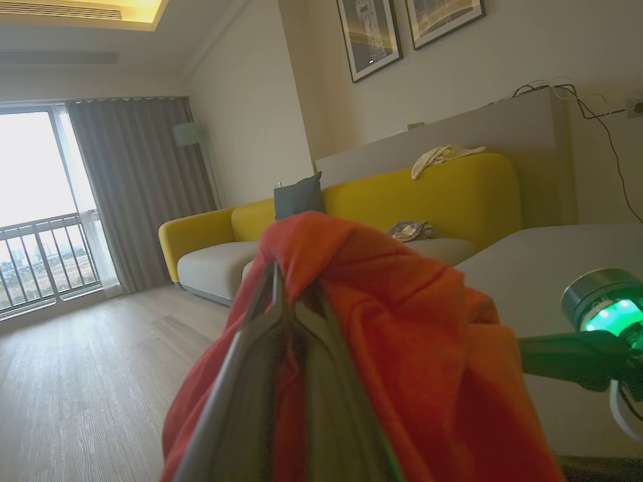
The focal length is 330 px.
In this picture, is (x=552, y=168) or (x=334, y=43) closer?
(x=552, y=168)

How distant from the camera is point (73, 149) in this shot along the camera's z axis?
9.592 ft

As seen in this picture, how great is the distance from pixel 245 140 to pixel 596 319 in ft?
10.214

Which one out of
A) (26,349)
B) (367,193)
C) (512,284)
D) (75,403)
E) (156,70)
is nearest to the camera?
(512,284)

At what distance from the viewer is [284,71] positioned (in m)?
2.403

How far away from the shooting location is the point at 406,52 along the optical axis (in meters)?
1.984

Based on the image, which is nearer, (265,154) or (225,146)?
(265,154)

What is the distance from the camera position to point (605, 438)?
38.3 cm

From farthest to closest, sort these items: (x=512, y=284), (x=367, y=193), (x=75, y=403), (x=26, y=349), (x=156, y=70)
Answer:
(x=156, y=70)
(x=26, y=349)
(x=367, y=193)
(x=75, y=403)
(x=512, y=284)

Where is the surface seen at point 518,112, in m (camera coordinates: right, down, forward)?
(0.842, -0.554, 1.435)

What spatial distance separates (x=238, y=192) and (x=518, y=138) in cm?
255.7

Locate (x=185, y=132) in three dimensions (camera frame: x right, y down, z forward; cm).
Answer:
(-147.0, -116.7, 341.9)

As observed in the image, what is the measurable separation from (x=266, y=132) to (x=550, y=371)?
2.825 m

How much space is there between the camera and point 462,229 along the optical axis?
142.8 cm

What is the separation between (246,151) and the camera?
3045 millimetres

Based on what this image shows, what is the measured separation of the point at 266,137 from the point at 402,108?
1.190 metres

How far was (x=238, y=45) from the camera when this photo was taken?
2.718m

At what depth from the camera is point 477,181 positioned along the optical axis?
1.367 m

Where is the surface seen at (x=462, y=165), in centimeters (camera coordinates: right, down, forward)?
(58.8, -32.0, 141.1)

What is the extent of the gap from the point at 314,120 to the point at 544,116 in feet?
4.941

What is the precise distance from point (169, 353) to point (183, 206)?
7.363 feet

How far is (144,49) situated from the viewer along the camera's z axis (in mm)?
2788

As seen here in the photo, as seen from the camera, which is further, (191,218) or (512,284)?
(191,218)
